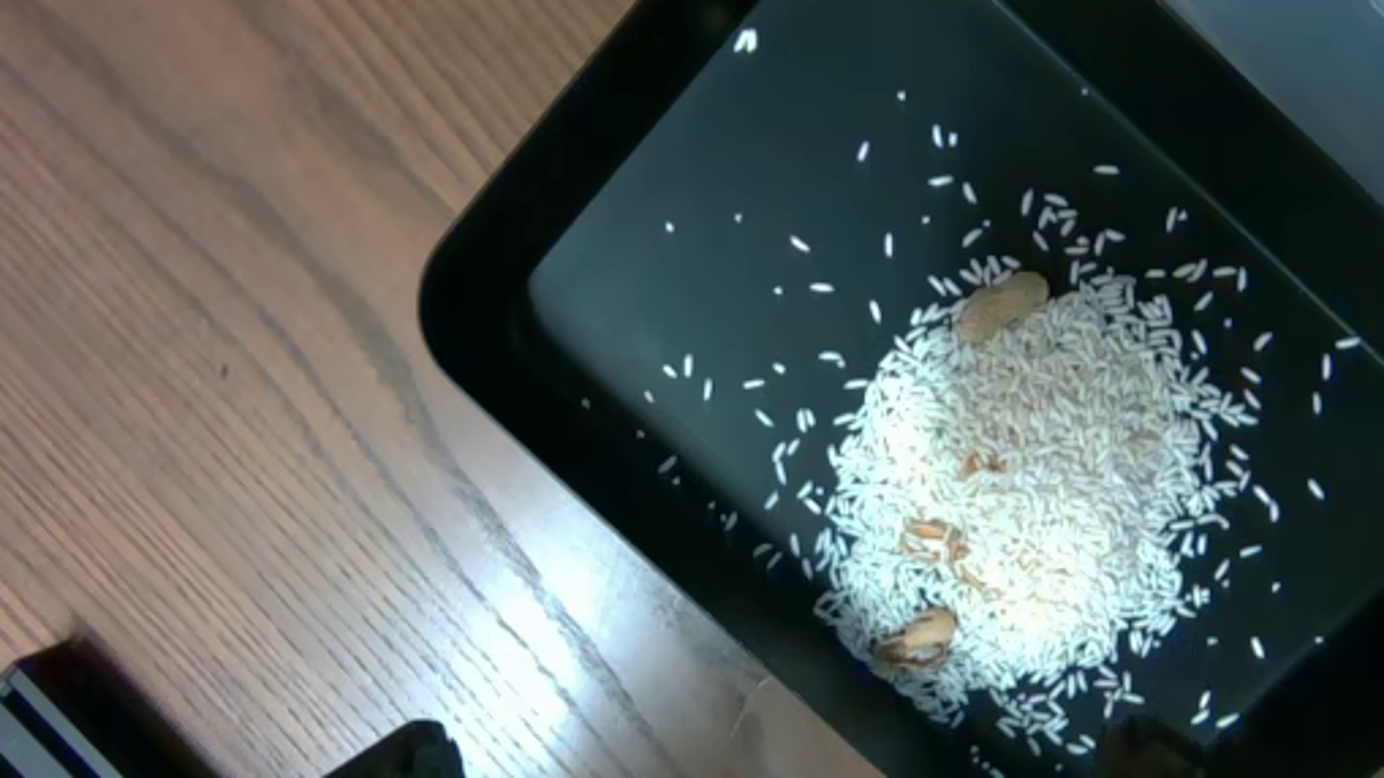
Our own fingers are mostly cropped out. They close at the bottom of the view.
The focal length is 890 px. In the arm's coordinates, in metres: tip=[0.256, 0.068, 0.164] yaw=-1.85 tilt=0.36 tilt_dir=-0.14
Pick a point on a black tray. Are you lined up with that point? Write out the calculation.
Black tray: pixel (1031, 55)
Where the gripper would land: (799, 510)
Error right in the picture ≈ 0.064 m
Error up in the picture ≈ 0.131 m
Picture right, in the arm's axes = (cos(yaw), sin(yaw)) = (cos(-1.85), sin(-1.85)) = (-0.276, -0.961)
Picture up, in the arm's axes = (-sin(yaw), cos(yaw)) = (0.961, -0.276)
Move = error right × picture right + error up × picture up = 0.064 × (-0.276, -0.961) + 0.131 × (0.961, -0.276) = (0.108, -0.098) m
Target = tip + move = (0.256, 0.068) + (0.108, -0.098) = (0.364, -0.030) m
Distance to move = √(0.108² + (-0.098)²) = 0.146 m
Lined up (within 0.02 m)? 0.146 ≥ 0.02, so no
